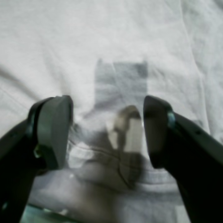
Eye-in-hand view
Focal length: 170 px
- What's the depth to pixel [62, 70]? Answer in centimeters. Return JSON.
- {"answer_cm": 13.8}
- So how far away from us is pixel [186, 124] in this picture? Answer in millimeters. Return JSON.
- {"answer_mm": 81}
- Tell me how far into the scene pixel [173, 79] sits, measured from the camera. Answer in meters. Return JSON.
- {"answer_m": 0.149}
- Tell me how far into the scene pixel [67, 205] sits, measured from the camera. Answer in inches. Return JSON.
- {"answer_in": 5.3}
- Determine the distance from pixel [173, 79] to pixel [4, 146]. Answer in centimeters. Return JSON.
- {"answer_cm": 13.3}
